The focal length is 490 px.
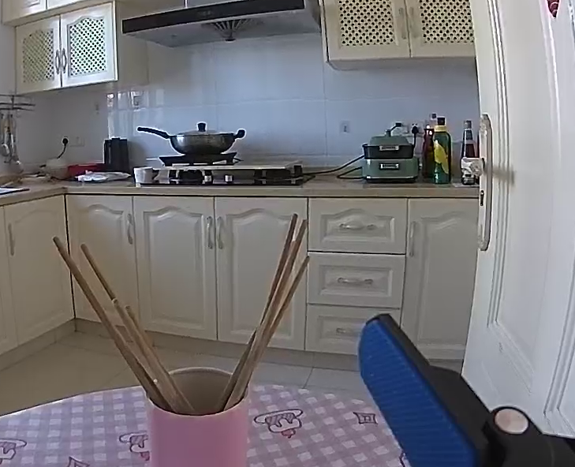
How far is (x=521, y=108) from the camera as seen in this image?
693 millimetres

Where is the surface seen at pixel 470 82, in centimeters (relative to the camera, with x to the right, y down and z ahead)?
(92.0, -68.5, 217.1)

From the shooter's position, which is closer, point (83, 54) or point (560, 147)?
point (560, 147)

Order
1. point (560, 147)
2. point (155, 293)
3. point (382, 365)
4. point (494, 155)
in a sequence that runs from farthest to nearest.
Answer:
point (155, 293), point (494, 155), point (560, 147), point (382, 365)

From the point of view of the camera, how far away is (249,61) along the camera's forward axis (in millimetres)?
2417

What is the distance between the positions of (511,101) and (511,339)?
1.265ft

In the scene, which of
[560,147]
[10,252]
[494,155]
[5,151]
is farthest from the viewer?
[5,151]

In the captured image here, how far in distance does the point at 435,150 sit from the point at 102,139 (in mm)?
1882

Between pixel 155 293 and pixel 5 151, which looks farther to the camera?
pixel 5 151

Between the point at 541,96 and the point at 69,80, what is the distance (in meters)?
2.44

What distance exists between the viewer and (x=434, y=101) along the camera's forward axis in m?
2.25

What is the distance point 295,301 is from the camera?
2050 millimetres

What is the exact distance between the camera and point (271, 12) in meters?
1.91

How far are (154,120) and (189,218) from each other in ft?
2.71

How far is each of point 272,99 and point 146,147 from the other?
2.542 ft

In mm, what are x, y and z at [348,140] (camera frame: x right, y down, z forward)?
(311, -449, 2389)

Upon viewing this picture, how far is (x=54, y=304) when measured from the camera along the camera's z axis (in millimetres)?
2173

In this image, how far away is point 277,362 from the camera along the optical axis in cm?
210.2

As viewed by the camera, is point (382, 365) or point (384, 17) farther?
point (384, 17)

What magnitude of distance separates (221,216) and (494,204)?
1379 mm

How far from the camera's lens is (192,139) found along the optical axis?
222.4 cm

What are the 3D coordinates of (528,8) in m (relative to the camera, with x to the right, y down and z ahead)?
(0.372, -0.301, 0.592)

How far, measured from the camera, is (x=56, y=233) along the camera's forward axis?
7.069ft
